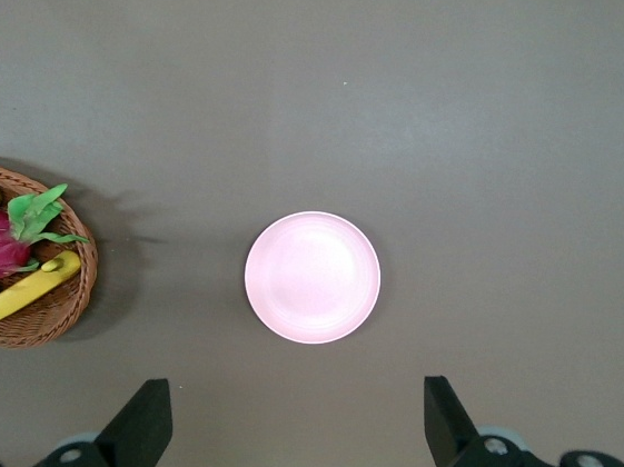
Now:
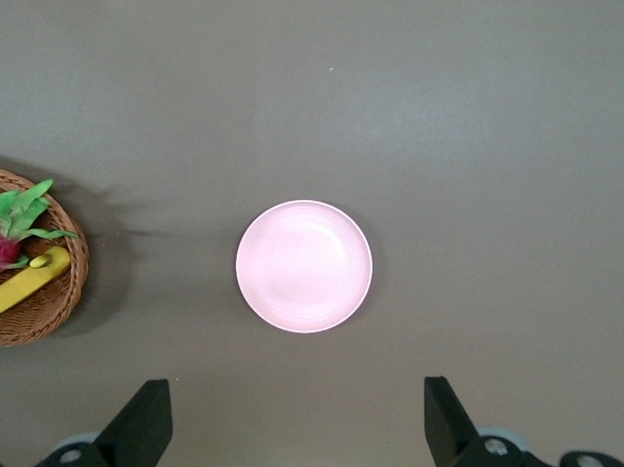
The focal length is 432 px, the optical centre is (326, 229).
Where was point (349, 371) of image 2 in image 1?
[354, 383]
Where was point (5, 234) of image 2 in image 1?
[17, 237]
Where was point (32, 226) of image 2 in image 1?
[44, 230]
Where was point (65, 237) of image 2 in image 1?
[76, 241]
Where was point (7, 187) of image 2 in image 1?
[20, 190]
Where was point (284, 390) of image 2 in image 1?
[288, 401]
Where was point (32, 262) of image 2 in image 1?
[44, 266]
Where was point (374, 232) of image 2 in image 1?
[382, 245]
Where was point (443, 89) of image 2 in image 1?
[454, 106]
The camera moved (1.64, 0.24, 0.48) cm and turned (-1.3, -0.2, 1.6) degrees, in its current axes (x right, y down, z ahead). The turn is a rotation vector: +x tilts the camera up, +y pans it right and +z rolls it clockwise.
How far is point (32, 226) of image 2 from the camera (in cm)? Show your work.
Same point in image 1: (44, 230)
Lens distortion: small
Corrected for the turn = (44, 230) rotated by (1.3, 0.2, -1.6) degrees = (46, 228)
Shift in x = 46 − 32 = 14 px
Pixels from centre = 46 − 326 = -280 px
Depth = (focal length × move right − pixels from centre × move ahead) / shift = (432 × 1.64 − (-280) × 0.48) / 14 = (708.48 − (-134.4)) / 14 = 842.88 / 14 = 60.2 cm
